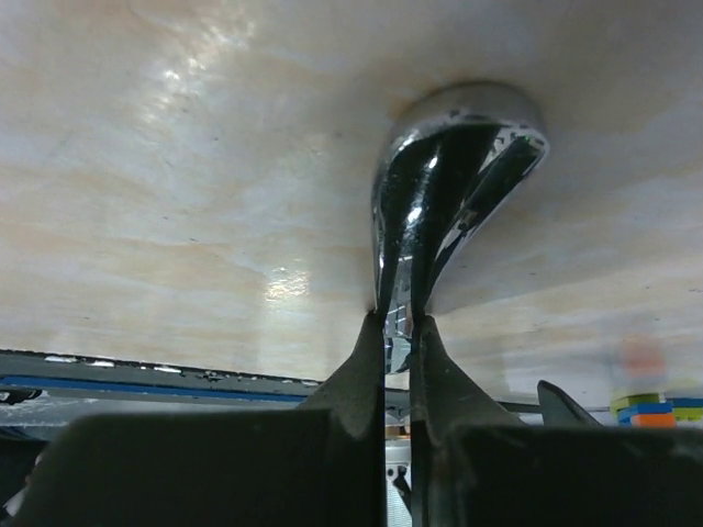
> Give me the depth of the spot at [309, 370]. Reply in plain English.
Estimated at 10.5 inches.
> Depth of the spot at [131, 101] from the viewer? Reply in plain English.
It's roughly 2.2 inches from the lens.
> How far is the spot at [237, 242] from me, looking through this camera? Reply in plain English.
It's 3.7 inches away.
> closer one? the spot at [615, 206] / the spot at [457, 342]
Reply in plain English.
The spot at [615, 206], it seems.
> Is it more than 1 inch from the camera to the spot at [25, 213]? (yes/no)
yes
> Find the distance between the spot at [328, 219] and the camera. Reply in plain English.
Maybe 3.3 inches.
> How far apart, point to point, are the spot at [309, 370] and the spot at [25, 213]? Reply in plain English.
It's about 7.7 inches.
